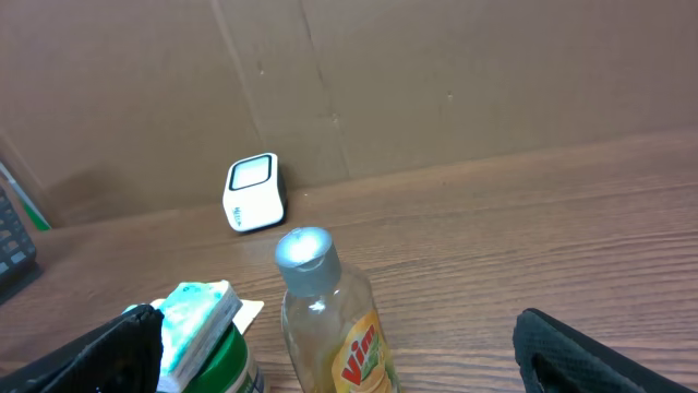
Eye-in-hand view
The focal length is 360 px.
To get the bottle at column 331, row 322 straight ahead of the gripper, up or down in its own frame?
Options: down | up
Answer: down
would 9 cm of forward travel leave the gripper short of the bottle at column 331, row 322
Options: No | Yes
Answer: No
